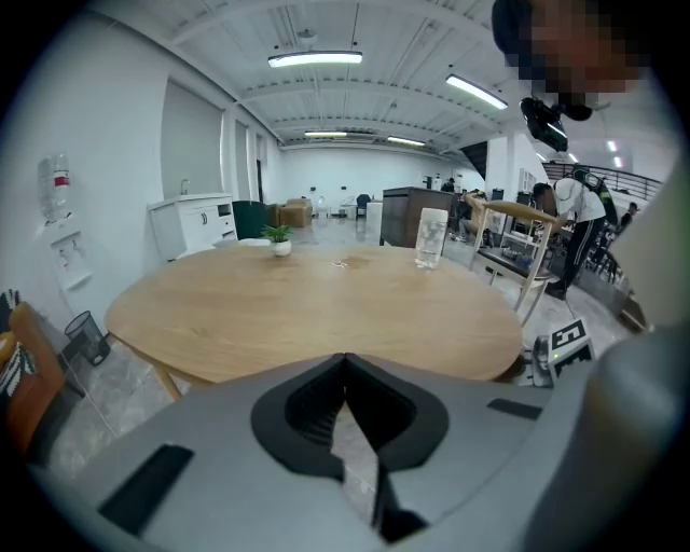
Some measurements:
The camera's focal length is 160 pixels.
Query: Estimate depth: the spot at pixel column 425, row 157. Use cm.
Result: 422.1
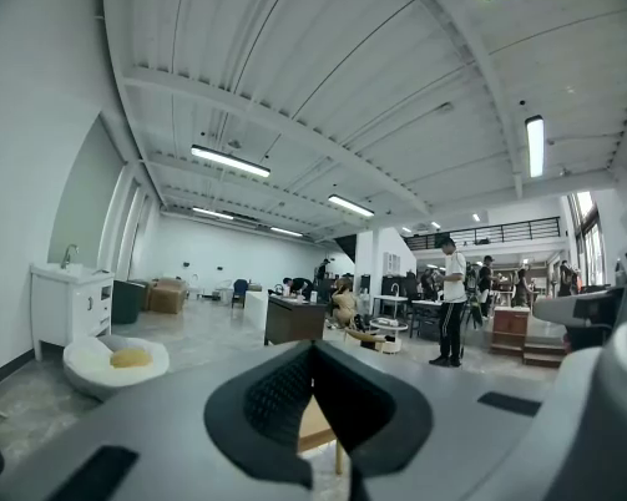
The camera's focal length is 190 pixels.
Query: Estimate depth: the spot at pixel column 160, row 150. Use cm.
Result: 247.9
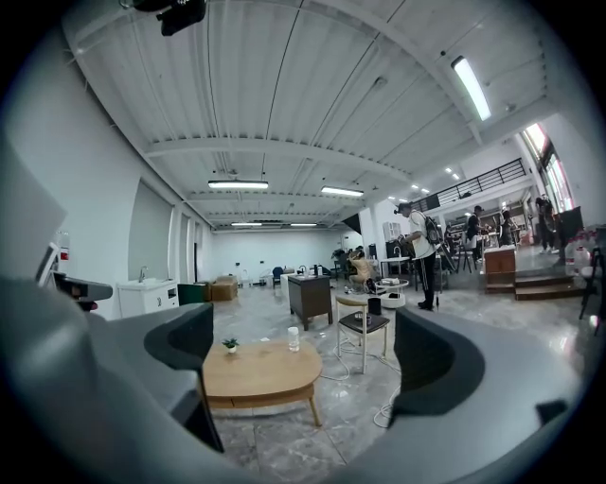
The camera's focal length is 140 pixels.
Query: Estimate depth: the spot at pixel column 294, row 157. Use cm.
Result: 241.5
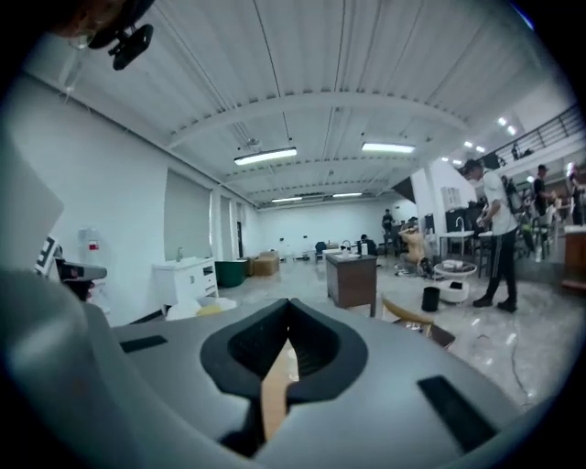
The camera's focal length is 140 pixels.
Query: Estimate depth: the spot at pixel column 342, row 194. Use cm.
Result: 437.6
